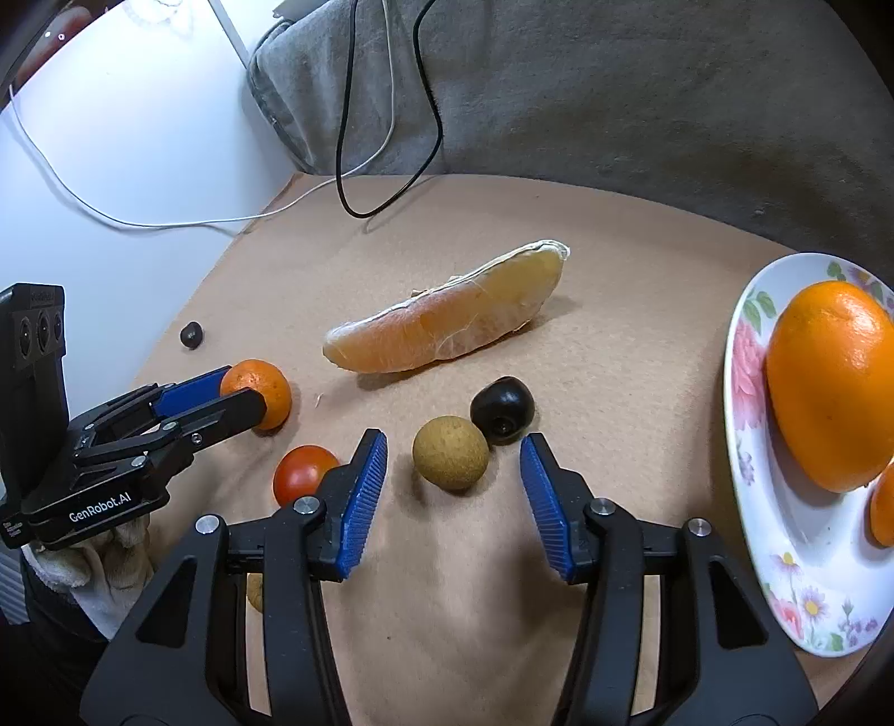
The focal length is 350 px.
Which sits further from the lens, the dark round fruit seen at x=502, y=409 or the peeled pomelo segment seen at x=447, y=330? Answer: The peeled pomelo segment.
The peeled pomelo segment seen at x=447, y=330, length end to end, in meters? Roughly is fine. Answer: About 0.10 meters.
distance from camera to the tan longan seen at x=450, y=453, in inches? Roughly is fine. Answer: About 4 inches.
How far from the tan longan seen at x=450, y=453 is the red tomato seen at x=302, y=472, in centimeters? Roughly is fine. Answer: About 6 centimeters.
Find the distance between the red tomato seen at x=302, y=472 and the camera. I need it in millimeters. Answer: About 120 millimeters.
